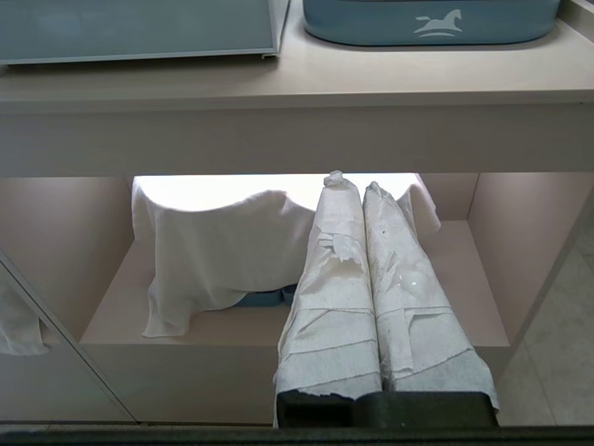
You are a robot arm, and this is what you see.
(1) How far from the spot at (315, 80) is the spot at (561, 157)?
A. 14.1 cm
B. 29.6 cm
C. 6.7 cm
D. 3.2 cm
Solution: B
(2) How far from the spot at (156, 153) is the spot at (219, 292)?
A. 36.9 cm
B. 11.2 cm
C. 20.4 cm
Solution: A
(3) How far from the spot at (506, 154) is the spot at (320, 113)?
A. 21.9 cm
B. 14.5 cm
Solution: A
